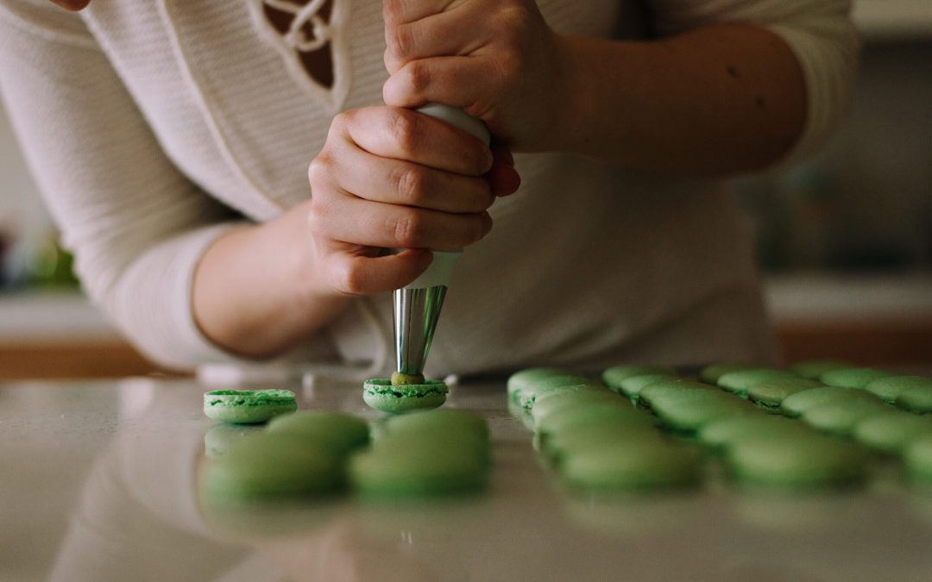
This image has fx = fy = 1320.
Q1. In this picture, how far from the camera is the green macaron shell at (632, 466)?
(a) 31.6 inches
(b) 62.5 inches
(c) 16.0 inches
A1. c

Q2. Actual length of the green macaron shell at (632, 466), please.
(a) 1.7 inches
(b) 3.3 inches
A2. a

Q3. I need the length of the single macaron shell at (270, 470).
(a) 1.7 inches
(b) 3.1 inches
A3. a

